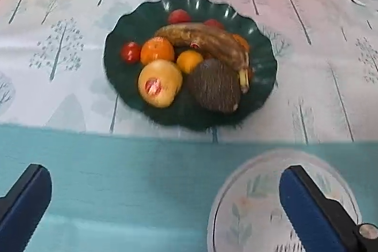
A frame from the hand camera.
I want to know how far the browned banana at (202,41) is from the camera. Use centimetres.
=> I'd say 37.4 cm.
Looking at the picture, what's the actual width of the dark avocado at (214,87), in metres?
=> Roughly 0.060 m.
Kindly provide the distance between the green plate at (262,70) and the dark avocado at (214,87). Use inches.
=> Approximately 4.1 in.
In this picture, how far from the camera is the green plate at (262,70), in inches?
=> Maybe 15.6 in.
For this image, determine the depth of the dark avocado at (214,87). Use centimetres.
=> Roughly 33.5 cm.
